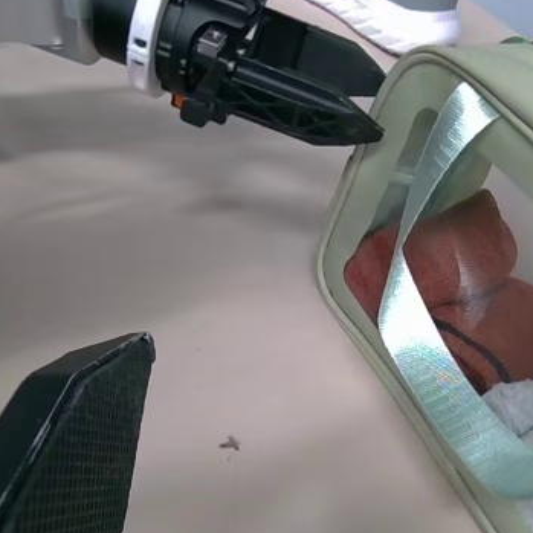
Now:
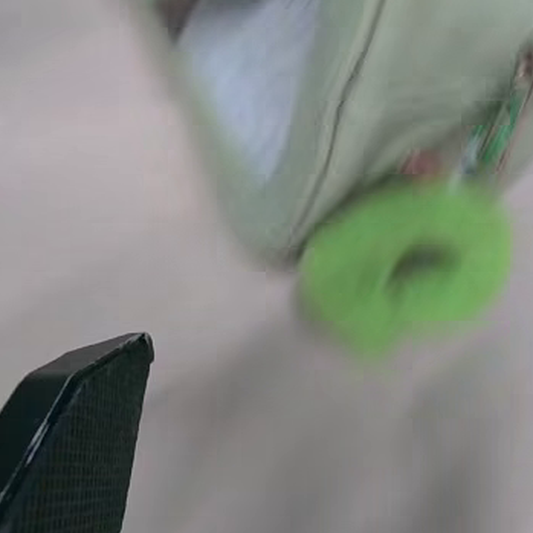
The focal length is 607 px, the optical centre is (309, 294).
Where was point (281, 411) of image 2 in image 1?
out of view
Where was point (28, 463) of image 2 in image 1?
on the gripper
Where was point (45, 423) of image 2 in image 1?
on the gripper
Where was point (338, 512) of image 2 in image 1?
out of view
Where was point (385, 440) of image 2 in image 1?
out of view
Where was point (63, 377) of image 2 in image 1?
on the gripper
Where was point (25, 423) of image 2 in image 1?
on the gripper
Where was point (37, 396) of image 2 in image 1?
on the gripper
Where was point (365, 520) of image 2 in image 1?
out of view
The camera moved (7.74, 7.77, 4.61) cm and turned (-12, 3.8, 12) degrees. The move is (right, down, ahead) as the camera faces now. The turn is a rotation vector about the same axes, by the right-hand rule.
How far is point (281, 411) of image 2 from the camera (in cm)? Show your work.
Match in image 1: out of view, so can't triangulate
Depth by eye ~ 15.6 cm
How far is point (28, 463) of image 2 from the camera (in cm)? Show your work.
Match in image 1: it moves with the camera, so can't triangulate
Depth by eye ~ 6.2 cm
